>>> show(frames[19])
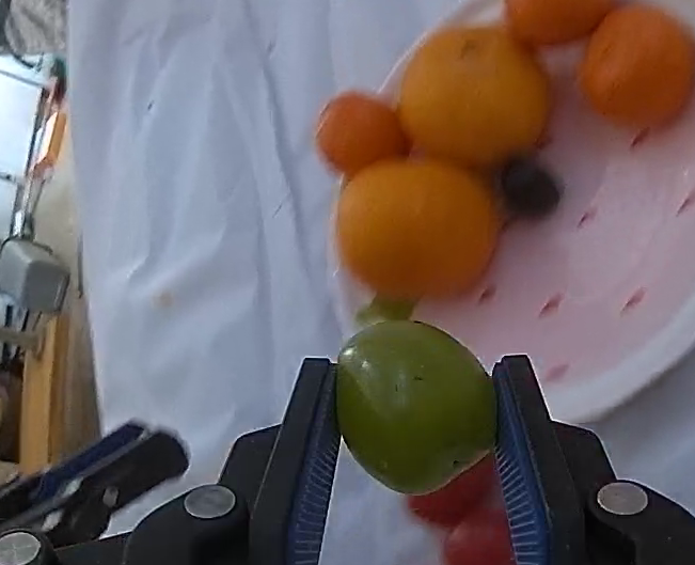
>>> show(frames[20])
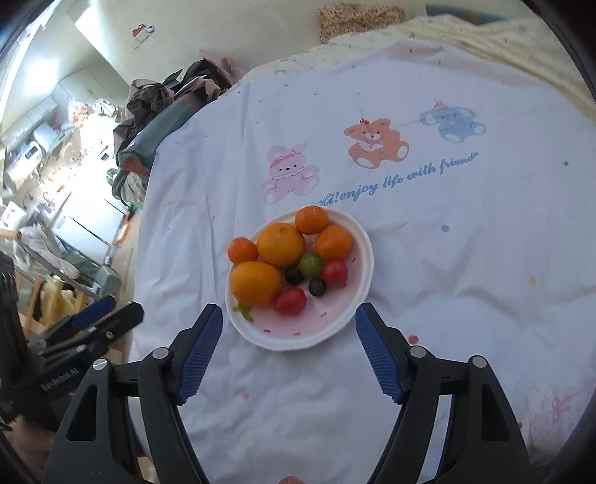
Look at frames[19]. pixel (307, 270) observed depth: 327 mm
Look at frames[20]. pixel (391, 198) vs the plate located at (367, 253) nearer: the plate located at (367, 253)
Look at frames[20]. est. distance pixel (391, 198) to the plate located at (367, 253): 97 mm
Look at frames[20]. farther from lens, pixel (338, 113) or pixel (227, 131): pixel (227, 131)
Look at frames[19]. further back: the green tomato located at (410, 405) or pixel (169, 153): pixel (169, 153)
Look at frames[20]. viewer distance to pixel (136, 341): 328 mm
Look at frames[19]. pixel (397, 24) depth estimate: 334 mm
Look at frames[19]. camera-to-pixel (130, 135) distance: 485 mm
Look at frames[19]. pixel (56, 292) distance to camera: 1876 mm
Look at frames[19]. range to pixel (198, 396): 352 mm
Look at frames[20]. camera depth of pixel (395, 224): 260 mm
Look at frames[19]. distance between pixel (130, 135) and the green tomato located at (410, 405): 436 mm
